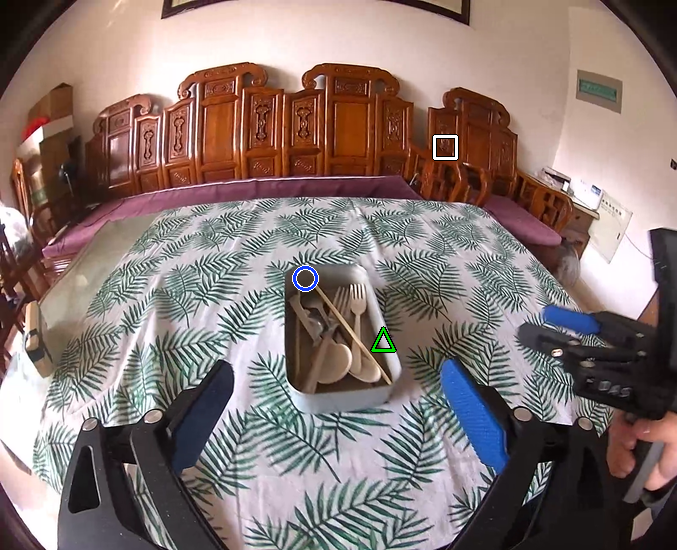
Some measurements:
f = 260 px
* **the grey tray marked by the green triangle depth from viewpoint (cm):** 31.7
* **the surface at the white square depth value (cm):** 127.1
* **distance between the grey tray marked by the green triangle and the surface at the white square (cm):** 141.9
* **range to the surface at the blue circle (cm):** 39.9
